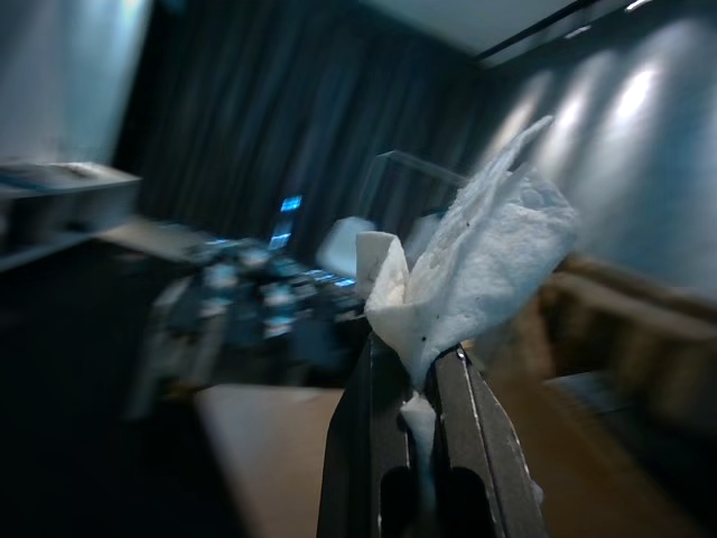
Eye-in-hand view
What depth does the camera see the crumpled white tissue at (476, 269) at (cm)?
8cm
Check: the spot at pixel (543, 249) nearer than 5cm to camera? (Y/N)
N
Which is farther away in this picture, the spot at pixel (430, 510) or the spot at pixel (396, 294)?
the spot at pixel (396, 294)
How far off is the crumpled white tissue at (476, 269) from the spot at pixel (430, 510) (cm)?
4cm
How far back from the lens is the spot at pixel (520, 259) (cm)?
9cm
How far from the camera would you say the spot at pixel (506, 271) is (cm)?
9cm
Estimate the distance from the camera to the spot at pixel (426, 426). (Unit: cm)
7cm
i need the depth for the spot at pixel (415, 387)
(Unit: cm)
8cm
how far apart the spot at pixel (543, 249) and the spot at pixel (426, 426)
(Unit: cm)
4cm
